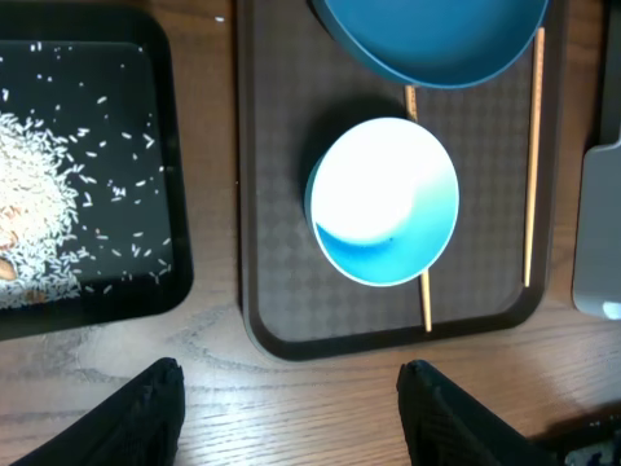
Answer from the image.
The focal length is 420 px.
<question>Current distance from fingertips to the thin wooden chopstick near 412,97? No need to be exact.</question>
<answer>I'd put it at 0.31 metres.</answer>
